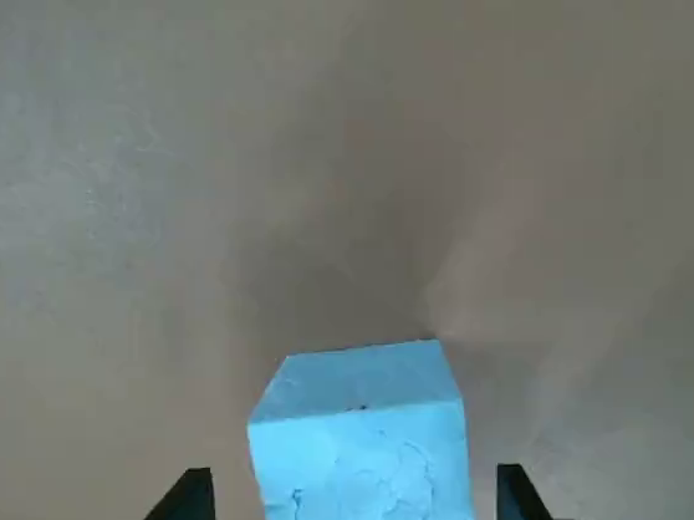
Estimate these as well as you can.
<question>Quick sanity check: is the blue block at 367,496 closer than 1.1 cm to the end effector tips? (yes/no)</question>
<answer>no</answer>
